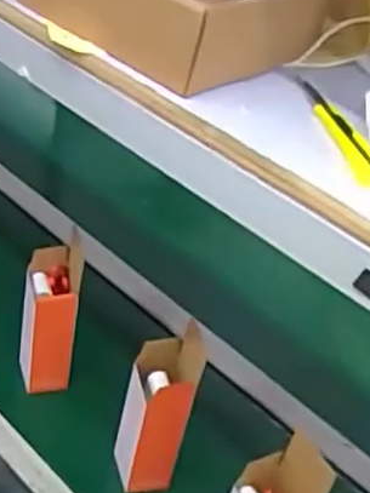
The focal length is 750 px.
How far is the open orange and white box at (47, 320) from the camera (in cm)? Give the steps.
Edge pixels: (73, 226), (52, 391)
True size ≈ 22.0 cm
Apparent size = √((73 - 52)² + (391 - 226)²) = 166 px
Distance from the camera = focal length · true size / apparent size = 750 · 22.0 / 166 = 99.4 cm
